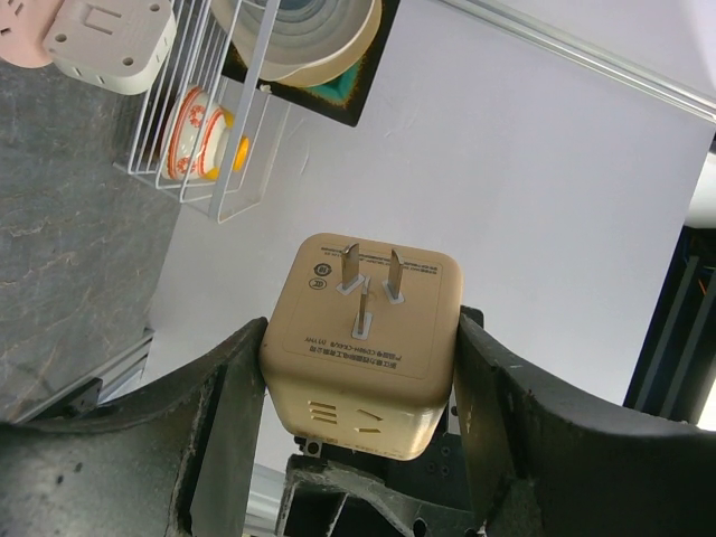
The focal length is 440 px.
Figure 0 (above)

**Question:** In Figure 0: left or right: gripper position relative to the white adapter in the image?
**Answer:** Right

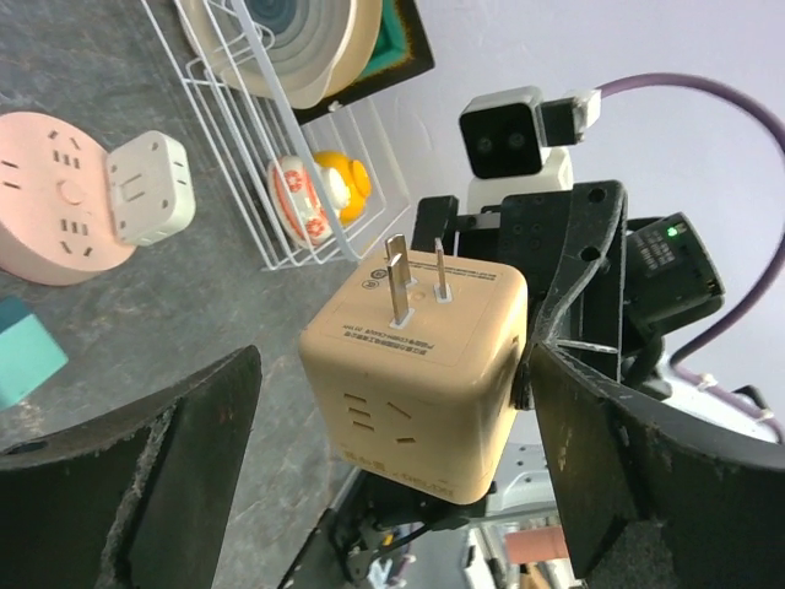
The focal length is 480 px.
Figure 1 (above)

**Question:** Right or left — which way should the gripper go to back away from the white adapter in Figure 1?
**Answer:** Right

